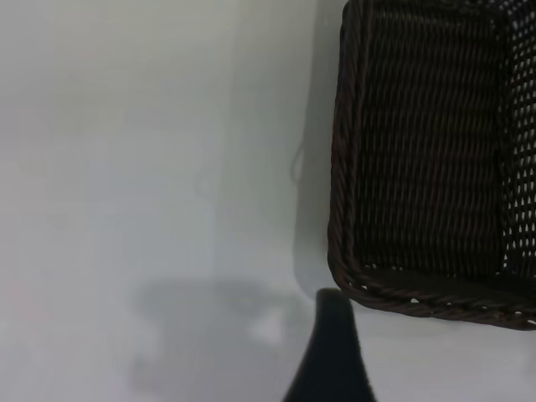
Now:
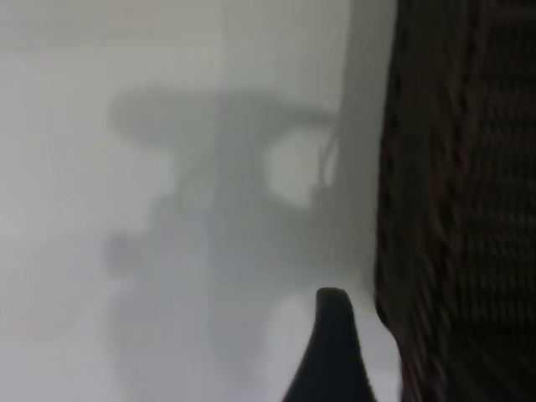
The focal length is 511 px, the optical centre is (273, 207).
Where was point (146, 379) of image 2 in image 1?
[167, 306]
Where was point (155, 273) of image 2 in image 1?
[177, 231]
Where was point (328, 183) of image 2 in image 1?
[298, 176]
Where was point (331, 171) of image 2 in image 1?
[300, 168]
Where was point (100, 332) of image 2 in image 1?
[137, 270]
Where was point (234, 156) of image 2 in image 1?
[234, 157]
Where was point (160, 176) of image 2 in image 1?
[184, 168]
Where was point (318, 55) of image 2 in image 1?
[290, 97]
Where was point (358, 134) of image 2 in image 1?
[318, 145]
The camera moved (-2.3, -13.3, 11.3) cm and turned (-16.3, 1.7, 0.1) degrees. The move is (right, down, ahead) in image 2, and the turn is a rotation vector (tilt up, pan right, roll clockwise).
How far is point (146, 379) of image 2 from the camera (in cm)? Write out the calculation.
In image 1: (167, 306)
Lens distortion: small
Without the rotation = (167, 306) rotated by (16.3, -1.7, -0.1) degrees = (153, 160)
Parallax in y = 160 − 379 = -219 px
Pixels from centre = 160 − 207 = -47 px
Depth = (focal length × move down − pixels from centre × move ahead) / parallax = (511 × (-13.3) − (-47) × 11.3) / (-219) = (-6796.3 − (-531.1)) / (-219) = -6265.2 / (-219) = 28.6 cm
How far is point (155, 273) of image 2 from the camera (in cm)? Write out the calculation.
In image 1: (177, 231)
Lens distortion: small
Without the rotation = (177, 231) rotated by (16.3, -1.7, -0.1) degrees = (158, 83)
Parallax in y = 83 − 273 = -190 px
Pixels from centre = 83 − 207 = -124 px
Depth = (focal length × move down − pixels from centre × move ahead) / parallax = (511 × (-13.3) − (-124) × 11.3) / (-190) = (-6796.3 − (-1401.2)) / (-190) = -5395.1 / (-190) = 28.4 cm
